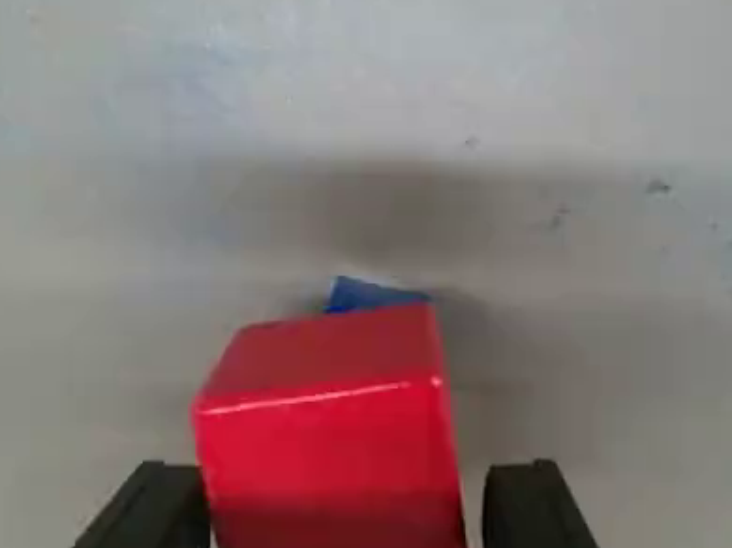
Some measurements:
Operator: Is the spot at 473,235 nearer than 50 centimetres to the camera or not?
Robot: yes
Operator: What distance is the spot at 124,319 from the camera at in centimeters? Digits only.
Robot: 24.3
Operator: So how far away from us is the spot at 457,288 in this picture in centimeters? Digits only.
Robot: 23.6
Operator: How far is the spot at 473,235 to the spot at 124,319 in centimeters? Digits only.
Robot: 11.8
Operator: Can you tell how far the spot at 327,396 is from the camera in centimeters? Digits only.
Robot: 13.0
Operator: Could you check if the spot at 139,344 is closer to the camera than 10 centimetres?
Robot: no
